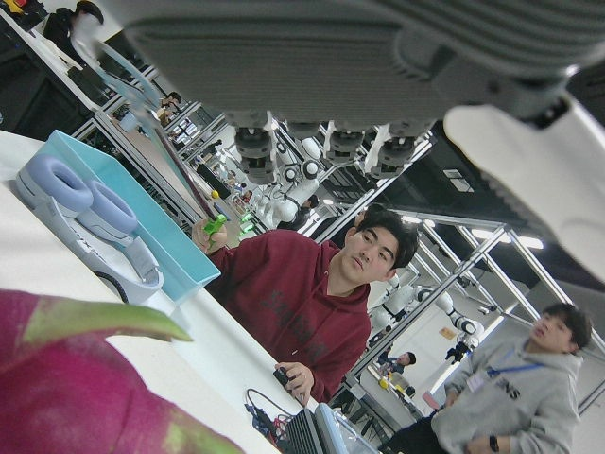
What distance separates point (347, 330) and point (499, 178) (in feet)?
3.88

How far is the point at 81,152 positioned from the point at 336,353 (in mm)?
831

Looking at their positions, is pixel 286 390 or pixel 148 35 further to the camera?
pixel 286 390

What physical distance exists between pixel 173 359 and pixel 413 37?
449 mm

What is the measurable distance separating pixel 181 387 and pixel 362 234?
816mm

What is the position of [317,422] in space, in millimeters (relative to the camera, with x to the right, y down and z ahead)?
(23, 340, 755)

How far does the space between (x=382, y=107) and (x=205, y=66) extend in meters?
0.04

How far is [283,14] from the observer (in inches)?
2.93

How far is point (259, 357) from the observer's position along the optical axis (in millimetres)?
1079

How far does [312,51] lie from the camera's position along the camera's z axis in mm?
80

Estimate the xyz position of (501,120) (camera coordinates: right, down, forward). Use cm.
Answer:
(3.6, -1.9, 8.0)

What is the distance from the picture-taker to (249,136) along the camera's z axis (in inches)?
6.69

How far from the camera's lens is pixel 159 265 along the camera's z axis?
0.63 meters

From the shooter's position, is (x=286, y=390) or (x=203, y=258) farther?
(x=286, y=390)

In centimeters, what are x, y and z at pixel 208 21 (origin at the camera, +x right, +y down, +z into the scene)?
(-1.7, -3.6, 7.7)

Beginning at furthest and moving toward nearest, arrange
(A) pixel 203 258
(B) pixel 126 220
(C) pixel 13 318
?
(A) pixel 203 258, (B) pixel 126 220, (C) pixel 13 318

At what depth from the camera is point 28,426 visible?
0.11 metres

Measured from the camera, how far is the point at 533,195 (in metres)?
0.09

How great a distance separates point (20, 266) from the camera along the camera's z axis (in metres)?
0.34

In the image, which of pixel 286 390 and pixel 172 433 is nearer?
pixel 172 433

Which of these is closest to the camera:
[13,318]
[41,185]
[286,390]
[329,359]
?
[13,318]

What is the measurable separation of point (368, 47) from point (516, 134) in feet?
0.10

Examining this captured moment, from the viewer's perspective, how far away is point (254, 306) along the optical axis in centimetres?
121.3
